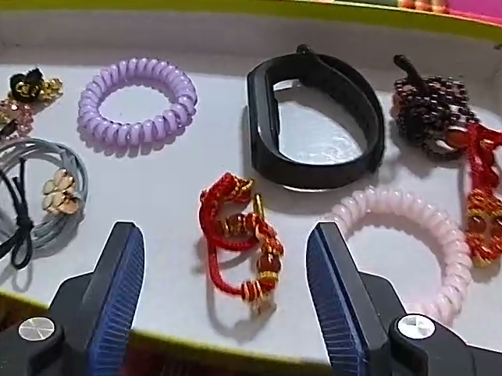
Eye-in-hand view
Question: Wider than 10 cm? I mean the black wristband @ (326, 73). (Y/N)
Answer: N.

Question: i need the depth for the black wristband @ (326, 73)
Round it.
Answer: 20 cm.

